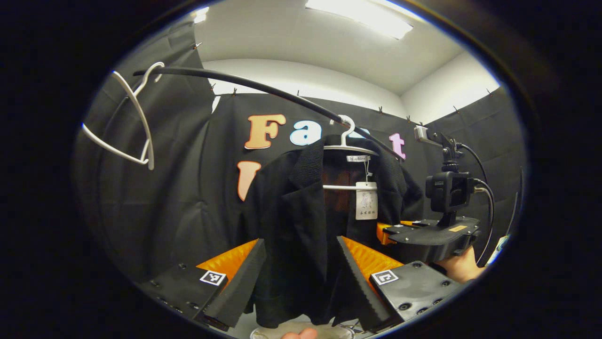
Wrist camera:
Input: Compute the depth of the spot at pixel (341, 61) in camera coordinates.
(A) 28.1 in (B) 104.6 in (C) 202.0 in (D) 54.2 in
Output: (D) 54.2 in
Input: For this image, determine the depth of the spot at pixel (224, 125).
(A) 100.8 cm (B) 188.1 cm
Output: (A) 100.8 cm
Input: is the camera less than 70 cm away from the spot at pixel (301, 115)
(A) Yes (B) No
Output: (B) No
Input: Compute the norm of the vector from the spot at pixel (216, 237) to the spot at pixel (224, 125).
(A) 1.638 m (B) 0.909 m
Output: (B) 0.909 m
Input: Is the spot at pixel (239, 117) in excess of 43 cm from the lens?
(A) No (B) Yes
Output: (B) Yes
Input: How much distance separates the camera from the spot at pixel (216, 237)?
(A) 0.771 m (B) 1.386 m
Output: (A) 0.771 m
